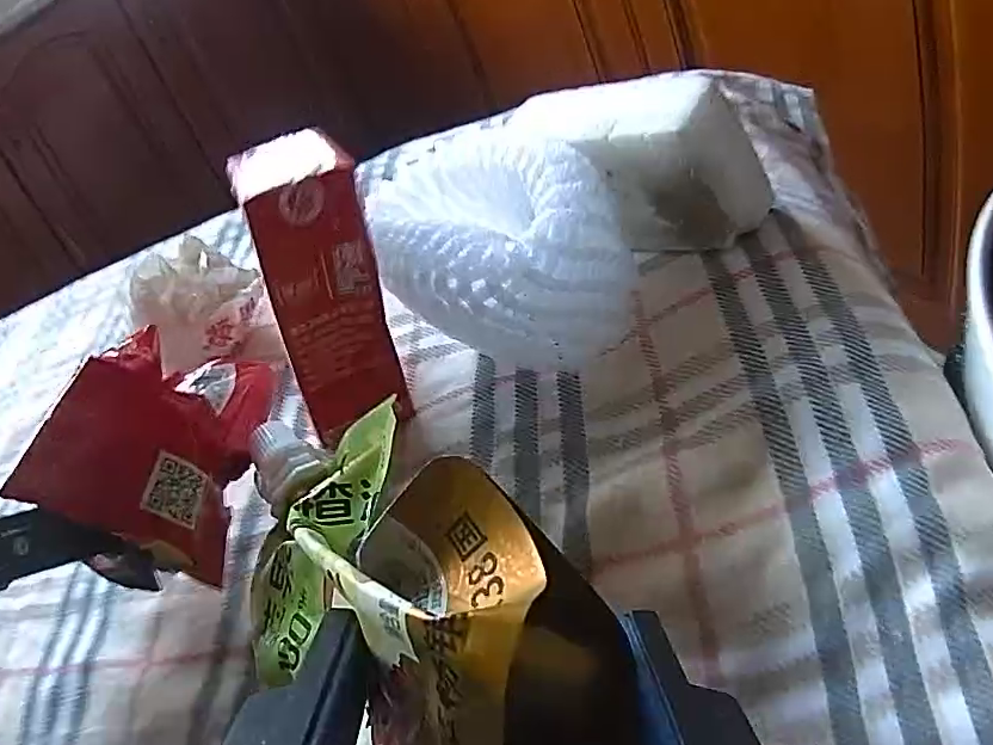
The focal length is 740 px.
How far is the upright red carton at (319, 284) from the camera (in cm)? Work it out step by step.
True span: about 3.1 cm
Edge pixels: (269, 301), (376, 267)
Span in the image = sqrt((376 - 269)^2 + (301 - 267)^2) = 112 px
Depth = focal length * true span / span in the image = 740 * 3.1 / 112 = 20.5 cm
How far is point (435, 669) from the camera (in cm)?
9.1
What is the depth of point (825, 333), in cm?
17.3
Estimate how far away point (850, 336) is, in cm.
16.8
